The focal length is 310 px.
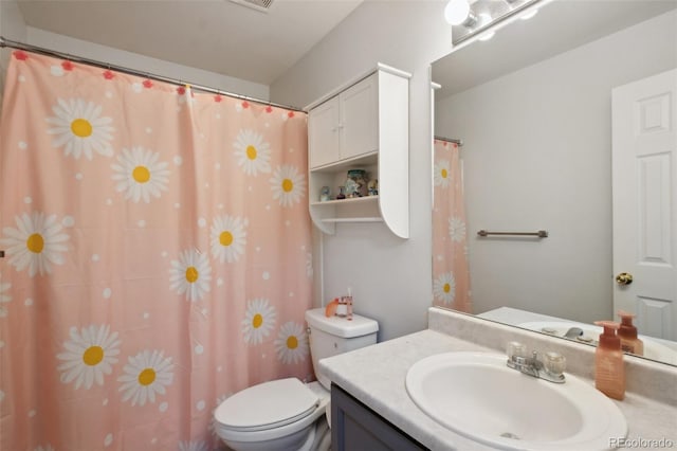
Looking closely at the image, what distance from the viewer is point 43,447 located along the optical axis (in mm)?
1218

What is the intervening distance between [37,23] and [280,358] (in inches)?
93.5

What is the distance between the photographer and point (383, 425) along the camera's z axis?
0.74 metres

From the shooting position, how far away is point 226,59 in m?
2.19

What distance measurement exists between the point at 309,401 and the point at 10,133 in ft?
5.23

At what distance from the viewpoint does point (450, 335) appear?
3.87 ft

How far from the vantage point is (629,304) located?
809mm

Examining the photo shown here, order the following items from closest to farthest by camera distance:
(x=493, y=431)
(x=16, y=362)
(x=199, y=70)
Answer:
(x=493, y=431) < (x=16, y=362) < (x=199, y=70)

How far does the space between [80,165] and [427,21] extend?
5.13ft

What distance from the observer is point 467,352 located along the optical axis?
101 cm

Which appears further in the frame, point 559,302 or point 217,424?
point 217,424

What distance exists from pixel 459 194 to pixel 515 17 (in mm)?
606

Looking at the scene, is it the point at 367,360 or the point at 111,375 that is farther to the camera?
the point at 111,375

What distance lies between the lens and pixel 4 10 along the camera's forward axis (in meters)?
1.41

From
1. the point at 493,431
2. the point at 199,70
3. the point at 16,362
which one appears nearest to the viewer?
the point at 493,431

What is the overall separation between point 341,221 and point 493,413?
1.11 m

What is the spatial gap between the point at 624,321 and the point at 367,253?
1002 millimetres

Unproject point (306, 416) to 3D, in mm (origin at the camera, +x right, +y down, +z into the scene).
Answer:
(-138, 816, 1310)

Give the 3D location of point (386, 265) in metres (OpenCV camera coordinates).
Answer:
(0.23, 0.19, 1.49)

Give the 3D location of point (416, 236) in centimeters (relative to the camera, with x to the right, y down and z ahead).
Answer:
(34, 5, 134)

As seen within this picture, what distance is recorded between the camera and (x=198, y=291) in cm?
150

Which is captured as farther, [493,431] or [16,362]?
[16,362]

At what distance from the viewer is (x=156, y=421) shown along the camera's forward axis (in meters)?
1.41
